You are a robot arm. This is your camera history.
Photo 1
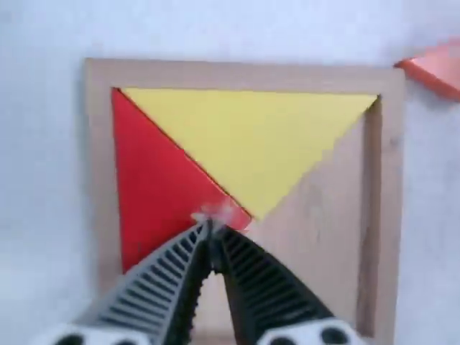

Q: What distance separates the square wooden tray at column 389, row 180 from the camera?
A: 132 mm.
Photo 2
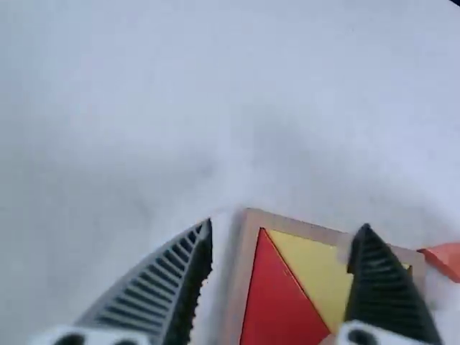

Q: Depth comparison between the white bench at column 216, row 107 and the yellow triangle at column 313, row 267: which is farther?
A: The white bench.
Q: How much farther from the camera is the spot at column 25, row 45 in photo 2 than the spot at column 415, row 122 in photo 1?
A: 54 mm.
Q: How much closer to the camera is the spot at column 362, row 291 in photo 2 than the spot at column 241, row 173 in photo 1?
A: 28 mm.
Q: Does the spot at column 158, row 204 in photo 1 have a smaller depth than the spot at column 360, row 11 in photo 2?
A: Yes.
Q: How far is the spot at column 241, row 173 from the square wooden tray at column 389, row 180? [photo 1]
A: 61 mm.
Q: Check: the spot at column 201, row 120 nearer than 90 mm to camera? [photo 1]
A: No.
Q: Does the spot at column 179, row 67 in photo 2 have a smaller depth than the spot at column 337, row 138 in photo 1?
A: No.
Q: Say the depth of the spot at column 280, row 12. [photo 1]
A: 124 mm.
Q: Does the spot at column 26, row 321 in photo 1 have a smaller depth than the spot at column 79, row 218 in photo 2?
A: Yes.
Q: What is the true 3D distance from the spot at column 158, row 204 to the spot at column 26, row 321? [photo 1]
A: 71 mm.
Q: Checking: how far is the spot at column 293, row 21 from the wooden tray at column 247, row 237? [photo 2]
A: 165 mm.
